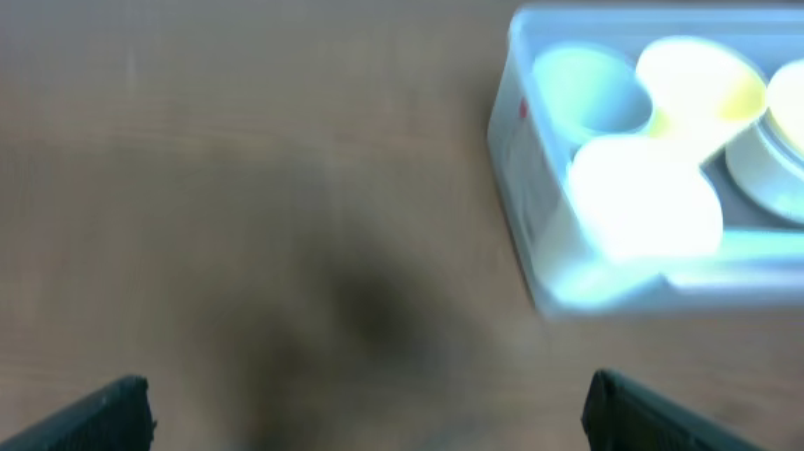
In this wrist-cam shot, is the yellow cup at (706, 86) on the left or the right side of the fingers?

right

Can you see if the white cup at (638, 219) is left of the fingertips?

nope

find the forward offset of the white cup at (638, 219) from the fingertips along the gripper's pointing direction
Report lengths in inches.

5.2 inches

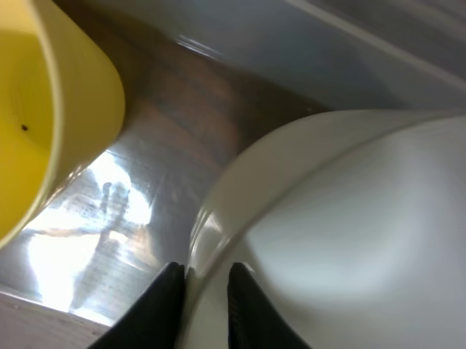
In this wrist-cam shot, is the yellow cup on the left or the right side of the fingers?

left

find the forward offset of the yellow cup from the fingertips along the gripper's pointing direction
Report lengths in inches.

2.8 inches

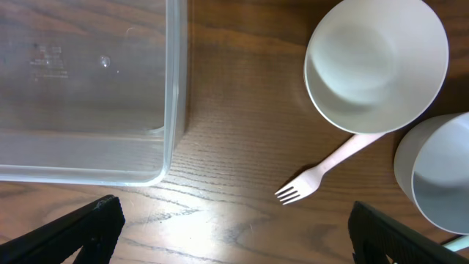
In this wrist-cam shot, is the white utensil at (303, 185) on the left or the right side of the fingers?

right

find the forward offset of the white utensil at (303, 185) from the fingertips along the gripper's pointing direction
Report lengths in inches.

5.5 inches

